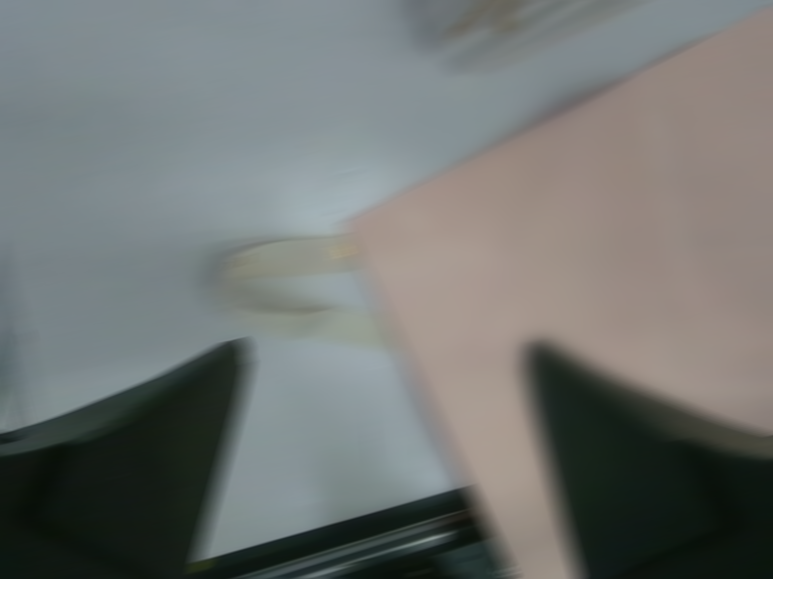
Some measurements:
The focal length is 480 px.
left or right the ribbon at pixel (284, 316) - left
